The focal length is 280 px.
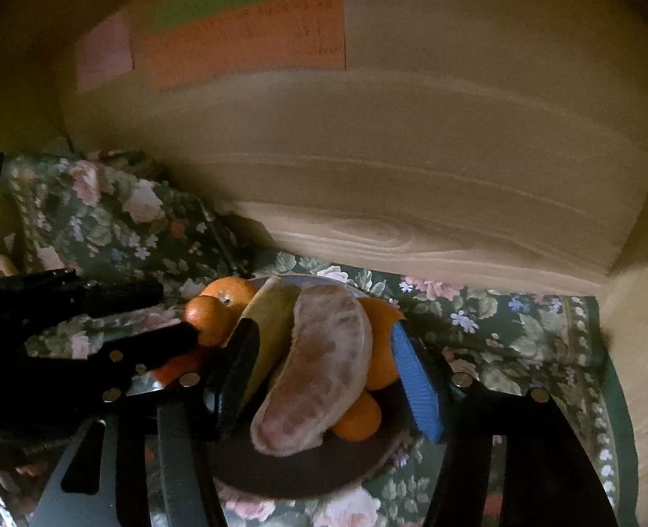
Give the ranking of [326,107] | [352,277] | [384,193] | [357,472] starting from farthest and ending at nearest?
[352,277]
[384,193]
[326,107]
[357,472]

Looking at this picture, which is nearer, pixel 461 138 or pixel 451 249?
pixel 461 138

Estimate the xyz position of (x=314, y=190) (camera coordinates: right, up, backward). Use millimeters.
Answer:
(-9, 68, -253)

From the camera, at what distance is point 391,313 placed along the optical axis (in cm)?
17.8

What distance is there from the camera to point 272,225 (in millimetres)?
296

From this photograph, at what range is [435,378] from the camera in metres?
0.076

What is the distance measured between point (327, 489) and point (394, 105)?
0.265 metres

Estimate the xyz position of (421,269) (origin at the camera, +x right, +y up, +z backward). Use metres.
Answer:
(0.099, -0.006, -0.273)

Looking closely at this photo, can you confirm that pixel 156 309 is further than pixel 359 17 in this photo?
Yes

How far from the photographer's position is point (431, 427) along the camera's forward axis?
6.5 centimetres

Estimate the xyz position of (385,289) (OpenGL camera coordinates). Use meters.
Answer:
(0.060, -0.026, -0.269)

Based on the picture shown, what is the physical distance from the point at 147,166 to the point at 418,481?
39.8 cm

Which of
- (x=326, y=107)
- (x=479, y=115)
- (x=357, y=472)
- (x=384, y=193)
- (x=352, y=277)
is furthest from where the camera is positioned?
(x=352, y=277)

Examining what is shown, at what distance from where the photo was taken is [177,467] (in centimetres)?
4.2

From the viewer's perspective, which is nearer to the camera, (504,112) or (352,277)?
(504,112)

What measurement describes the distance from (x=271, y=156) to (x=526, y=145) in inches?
8.78

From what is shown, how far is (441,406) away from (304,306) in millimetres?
113

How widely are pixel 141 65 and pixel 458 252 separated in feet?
1.273

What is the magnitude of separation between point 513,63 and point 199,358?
0.302 metres

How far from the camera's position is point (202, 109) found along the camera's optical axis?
8.80 inches

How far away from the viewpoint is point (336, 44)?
15.9 centimetres

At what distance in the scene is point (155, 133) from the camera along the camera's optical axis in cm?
25.5

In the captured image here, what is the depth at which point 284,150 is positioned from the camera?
0.234 metres
